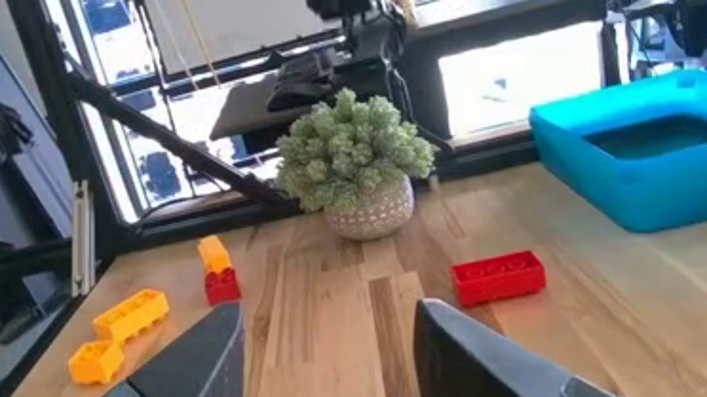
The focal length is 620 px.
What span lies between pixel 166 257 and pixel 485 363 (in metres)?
0.681

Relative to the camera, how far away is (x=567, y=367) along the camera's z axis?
393 mm

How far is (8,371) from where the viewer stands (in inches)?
20.74

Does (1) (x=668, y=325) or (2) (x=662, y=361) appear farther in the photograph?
(1) (x=668, y=325)

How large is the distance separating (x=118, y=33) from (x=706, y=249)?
323.8 centimetres

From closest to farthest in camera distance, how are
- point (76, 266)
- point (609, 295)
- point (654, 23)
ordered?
point (609, 295) < point (76, 266) < point (654, 23)

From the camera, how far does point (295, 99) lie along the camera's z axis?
1.092m

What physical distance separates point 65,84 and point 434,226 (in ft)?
1.468

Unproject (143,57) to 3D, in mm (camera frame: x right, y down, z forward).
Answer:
(-1133, -758, 3240)

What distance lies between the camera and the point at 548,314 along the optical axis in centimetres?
45.1

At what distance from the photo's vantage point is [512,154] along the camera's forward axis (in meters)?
0.763

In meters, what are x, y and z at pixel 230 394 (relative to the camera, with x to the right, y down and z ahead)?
(-0.017, 0.028, 0.085)

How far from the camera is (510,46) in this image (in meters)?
1.157

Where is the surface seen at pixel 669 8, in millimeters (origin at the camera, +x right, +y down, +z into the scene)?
(1106, -670, 2360)

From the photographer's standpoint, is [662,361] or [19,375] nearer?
[662,361]

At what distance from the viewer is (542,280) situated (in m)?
0.481

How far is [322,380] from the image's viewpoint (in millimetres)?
424

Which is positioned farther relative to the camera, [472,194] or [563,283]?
[472,194]

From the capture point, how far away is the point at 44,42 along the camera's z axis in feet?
2.202

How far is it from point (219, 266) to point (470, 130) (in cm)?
40.5

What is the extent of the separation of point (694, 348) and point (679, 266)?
0.106 metres

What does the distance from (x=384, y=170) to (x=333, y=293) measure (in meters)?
0.136

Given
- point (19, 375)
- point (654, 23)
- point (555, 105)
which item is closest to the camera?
point (19, 375)
